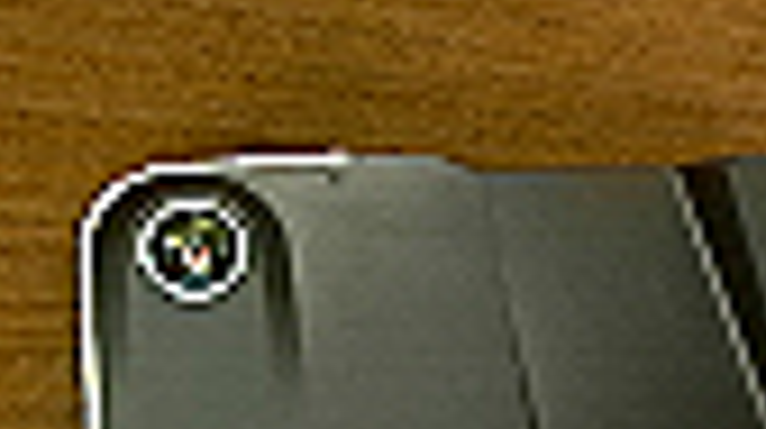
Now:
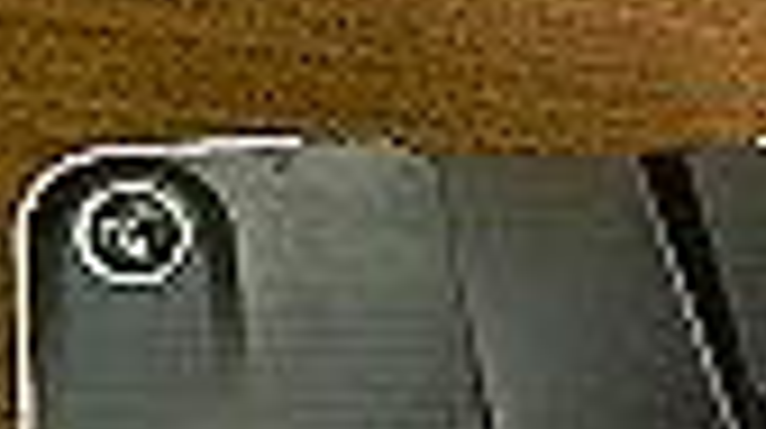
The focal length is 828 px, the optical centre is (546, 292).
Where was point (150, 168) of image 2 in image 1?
[211, 186]
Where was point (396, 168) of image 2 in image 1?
[443, 183]
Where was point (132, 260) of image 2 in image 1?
[195, 276]
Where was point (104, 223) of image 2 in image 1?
[168, 240]
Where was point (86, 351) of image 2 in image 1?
[150, 363]
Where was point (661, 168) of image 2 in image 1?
[697, 175]
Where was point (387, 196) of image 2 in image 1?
[435, 209]
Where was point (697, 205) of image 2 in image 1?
[733, 211]
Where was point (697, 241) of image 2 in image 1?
[733, 246]
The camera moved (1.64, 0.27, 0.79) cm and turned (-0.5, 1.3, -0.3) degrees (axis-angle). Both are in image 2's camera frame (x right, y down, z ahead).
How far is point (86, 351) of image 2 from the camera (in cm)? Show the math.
Match in image 1: (150, 363)
Lens distortion: small
Corrected for the turn = (150, 363) rotated by (0.5, -1.3, 0.3) degrees = (127, 354)
Parallax in x = 127 - 86 = 41 px
Pixels from centre = 127 - 546 = -419 px
Depth = (focal length · move right - pixels from centre · move ahead) / parallax = (828 · 1.64 - (-419) · 0.79) / 41 = (1357.92 - (-331.01)) / 41 = 1688.93 / 41 = 41.2 cm
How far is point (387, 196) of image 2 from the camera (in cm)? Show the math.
Match in image 1: (435, 209)
Lens distortion: small
Corrected for the turn = (435, 209) rotated by (0.5, -1.3, 0.3) degrees = (416, 201)
Parallax in x = 416 - 387 = 29 px
Pixels from centre = 416 - 546 = -130 px
Depth = (focal length · move right - pixels from centre · move ahead) / parallax = (828 · 1.64 - (-130) · 0.79) / 29 = (1357.92 - (-102.7)) / 29 = 1460.62 / 29 = 50.4 cm
